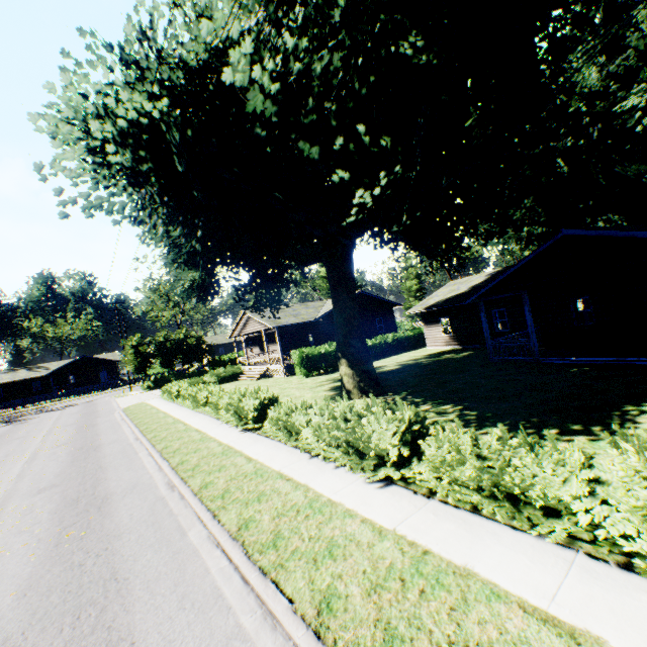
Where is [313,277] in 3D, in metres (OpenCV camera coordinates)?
(-2.33, -11.16, 78.50)

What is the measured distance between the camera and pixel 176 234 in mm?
13219

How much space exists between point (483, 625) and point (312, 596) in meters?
2.06

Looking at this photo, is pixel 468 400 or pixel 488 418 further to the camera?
pixel 468 400

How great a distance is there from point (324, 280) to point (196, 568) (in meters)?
43.6

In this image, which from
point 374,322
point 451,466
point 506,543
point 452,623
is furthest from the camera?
point 374,322

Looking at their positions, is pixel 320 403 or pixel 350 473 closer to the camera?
pixel 350 473

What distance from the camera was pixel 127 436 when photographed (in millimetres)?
16500

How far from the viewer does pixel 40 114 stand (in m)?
11.6

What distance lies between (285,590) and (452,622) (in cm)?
218

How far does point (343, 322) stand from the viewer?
15.5 metres

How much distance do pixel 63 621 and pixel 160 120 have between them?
11635 mm

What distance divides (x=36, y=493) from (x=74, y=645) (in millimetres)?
8585

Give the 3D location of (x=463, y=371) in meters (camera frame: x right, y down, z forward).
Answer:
(7.39, 2.54, 17.08)

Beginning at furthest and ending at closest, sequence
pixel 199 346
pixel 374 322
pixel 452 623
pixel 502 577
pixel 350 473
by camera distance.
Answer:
pixel 199 346 → pixel 374 322 → pixel 350 473 → pixel 502 577 → pixel 452 623

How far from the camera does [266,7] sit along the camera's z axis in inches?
285

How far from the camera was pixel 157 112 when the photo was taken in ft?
29.5

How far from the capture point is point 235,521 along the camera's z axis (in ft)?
21.3

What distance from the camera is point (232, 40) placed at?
1071cm

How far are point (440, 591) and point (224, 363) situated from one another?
4455cm

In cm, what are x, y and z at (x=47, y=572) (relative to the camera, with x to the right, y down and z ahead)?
(-520, 469, 609)

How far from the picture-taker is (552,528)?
4.58m

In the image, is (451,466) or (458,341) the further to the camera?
(458,341)
